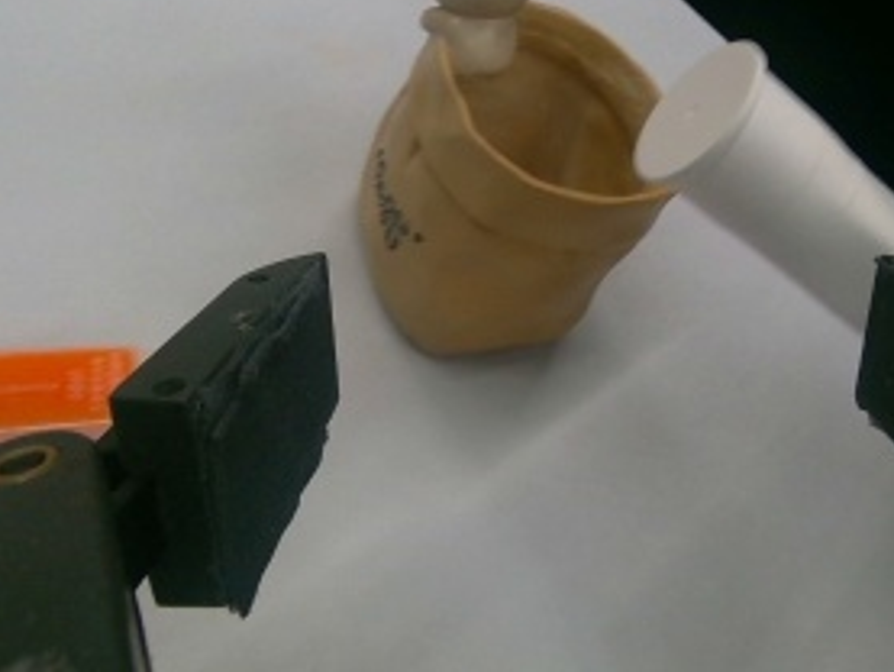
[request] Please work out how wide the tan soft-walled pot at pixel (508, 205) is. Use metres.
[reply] Around 0.072 metres, I'd say.
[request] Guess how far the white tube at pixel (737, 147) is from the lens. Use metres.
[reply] It's 0.108 metres away.
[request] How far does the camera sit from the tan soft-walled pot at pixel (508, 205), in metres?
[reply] 0.158 metres, roughly.
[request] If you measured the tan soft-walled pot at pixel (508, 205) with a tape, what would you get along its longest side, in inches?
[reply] About 4.0 inches, I think.
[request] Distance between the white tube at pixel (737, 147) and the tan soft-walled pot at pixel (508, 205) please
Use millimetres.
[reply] 62 millimetres or so.
